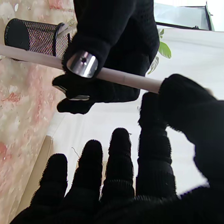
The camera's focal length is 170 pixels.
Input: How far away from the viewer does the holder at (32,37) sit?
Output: ~33.5 cm
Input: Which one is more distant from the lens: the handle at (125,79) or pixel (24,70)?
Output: pixel (24,70)
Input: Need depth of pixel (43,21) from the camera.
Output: ~45.3 cm
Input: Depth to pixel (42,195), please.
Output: ~12.0 cm
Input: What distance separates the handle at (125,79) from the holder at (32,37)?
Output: ~30.3 cm
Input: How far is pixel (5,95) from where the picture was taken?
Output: ~35.3 cm
